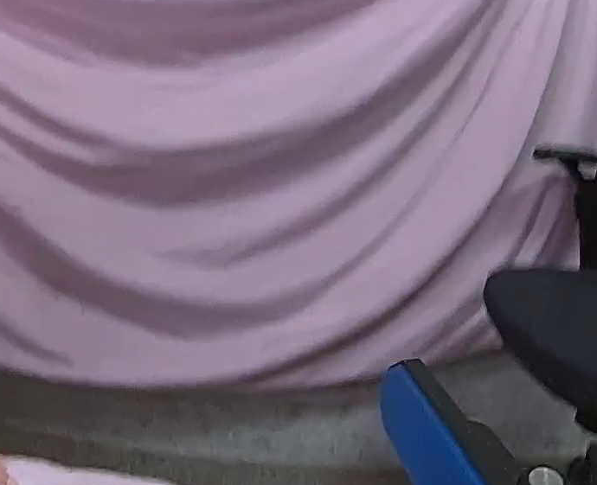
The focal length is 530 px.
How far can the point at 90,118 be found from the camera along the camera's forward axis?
93.3cm

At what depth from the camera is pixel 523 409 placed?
1.10m

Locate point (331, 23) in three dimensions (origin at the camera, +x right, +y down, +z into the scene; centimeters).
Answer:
(8.0, -40.5, 94.5)

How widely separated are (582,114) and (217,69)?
734 mm

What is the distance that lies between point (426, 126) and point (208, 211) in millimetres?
442

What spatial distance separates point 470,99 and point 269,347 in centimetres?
60.4

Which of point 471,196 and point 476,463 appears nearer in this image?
point 476,463

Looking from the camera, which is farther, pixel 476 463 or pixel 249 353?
pixel 249 353

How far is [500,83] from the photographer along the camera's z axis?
948 mm

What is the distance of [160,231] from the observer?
976 millimetres

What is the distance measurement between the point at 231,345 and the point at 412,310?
13.81 inches

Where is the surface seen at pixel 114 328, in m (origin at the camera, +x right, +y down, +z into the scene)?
(-0.359, 0.175, 1.002)

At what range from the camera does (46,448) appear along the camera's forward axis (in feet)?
3.55

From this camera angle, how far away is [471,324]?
3.260ft

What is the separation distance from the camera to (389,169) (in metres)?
0.98

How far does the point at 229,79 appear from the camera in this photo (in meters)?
0.95

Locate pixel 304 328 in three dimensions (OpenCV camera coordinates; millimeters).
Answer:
(14, 159, 991)

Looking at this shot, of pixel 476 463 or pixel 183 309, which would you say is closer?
pixel 476 463

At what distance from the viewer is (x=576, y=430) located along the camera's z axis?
1103mm

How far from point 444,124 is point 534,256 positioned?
30.8 centimetres

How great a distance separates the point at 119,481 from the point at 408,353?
769 mm
